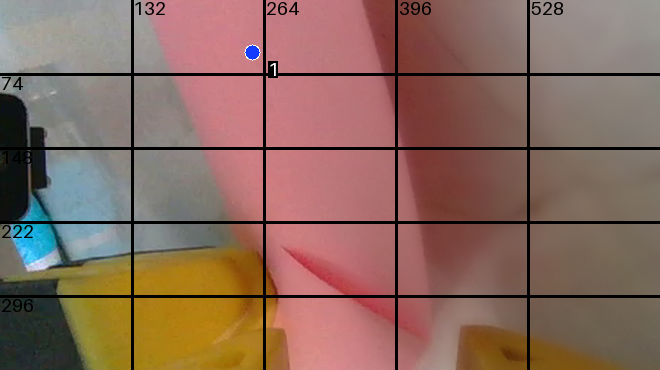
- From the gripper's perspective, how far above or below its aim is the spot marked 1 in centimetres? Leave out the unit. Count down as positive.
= -3.7
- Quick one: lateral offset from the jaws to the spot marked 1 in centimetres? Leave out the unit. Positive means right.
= -2.4
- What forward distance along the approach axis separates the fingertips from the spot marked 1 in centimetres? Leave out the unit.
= 4.5
